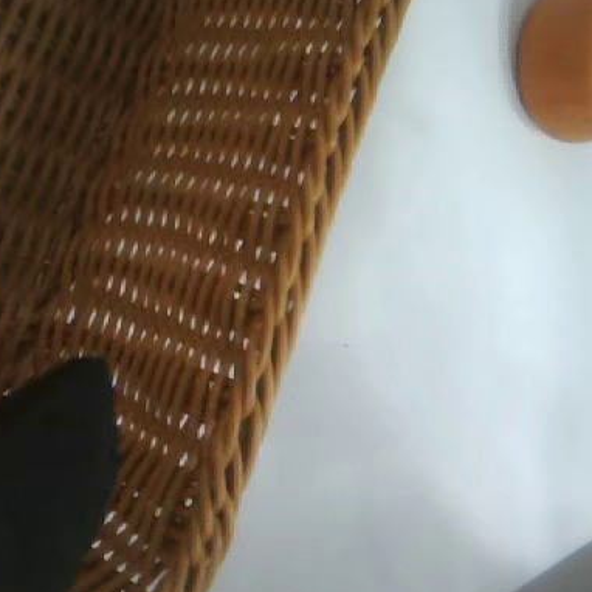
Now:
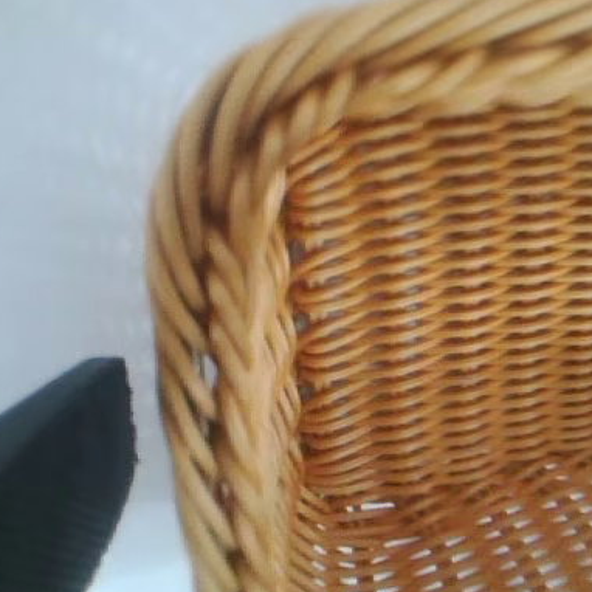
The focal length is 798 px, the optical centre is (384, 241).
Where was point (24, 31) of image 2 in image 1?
out of view
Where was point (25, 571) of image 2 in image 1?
on the gripper
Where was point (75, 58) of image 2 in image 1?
out of view
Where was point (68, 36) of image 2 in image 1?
out of view
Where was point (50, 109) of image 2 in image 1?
out of view
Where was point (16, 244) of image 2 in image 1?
out of view
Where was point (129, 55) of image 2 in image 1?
out of view
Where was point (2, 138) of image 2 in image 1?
out of view
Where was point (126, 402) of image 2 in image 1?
on the gripper
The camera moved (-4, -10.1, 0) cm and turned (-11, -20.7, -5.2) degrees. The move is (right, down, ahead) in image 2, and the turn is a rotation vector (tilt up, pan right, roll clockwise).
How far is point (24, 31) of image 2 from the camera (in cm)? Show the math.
Same point in image 1: out of view, so can't triangulate
Depth: about 18.1 cm
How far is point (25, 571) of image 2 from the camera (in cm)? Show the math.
Same point in image 1: it moves with the camera, so can't triangulate
Depth: about 9.0 cm
